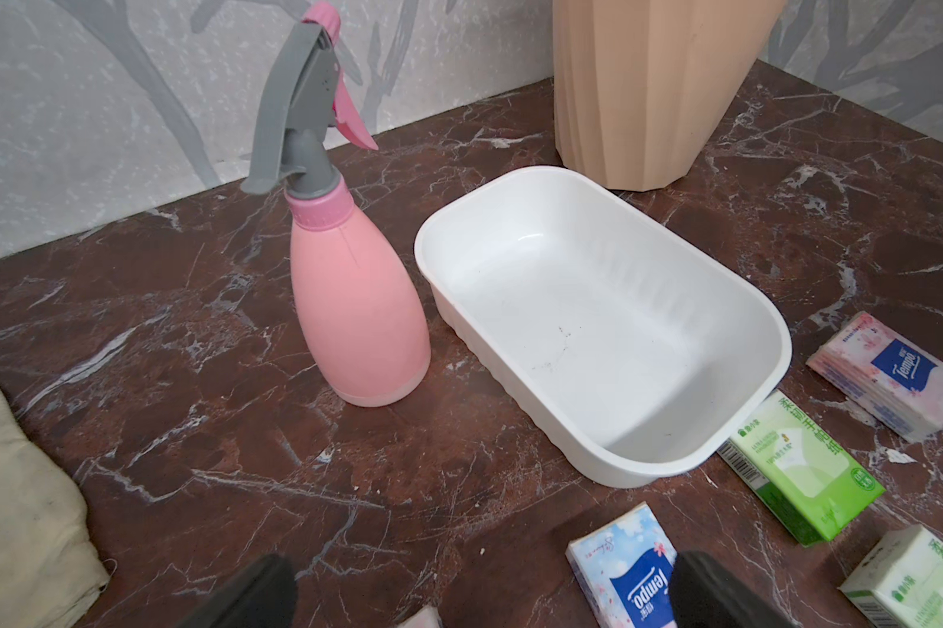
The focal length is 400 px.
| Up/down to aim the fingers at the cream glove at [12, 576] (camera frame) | down |
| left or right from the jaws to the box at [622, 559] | right |
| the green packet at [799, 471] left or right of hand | right |
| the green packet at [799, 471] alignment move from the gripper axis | right by 7.4 in, down by 3.1 in |
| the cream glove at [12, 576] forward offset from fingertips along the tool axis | 3.5 in |
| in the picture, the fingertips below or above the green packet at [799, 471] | below |
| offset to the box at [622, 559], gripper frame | right by 3.0 in, down by 4.0 in, forward by 3.1 in |
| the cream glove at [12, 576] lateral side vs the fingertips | left |
